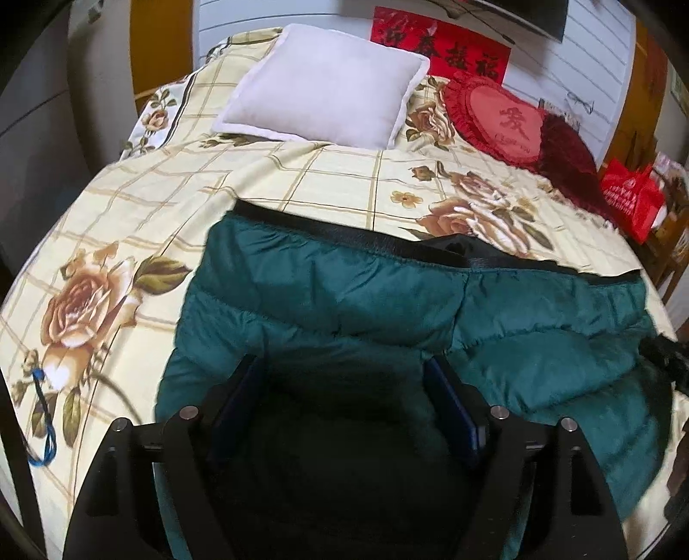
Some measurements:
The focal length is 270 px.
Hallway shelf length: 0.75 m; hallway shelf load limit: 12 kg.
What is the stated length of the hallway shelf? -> The stated length of the hallway shelf is 0.75 m.
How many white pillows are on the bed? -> There is one white pillow on the bed.
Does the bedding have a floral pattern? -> Yes, it does.
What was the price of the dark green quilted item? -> The photo cannot show its price.
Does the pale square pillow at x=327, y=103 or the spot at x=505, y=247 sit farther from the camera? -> Probably the pale square pillow at x=327, y=103.
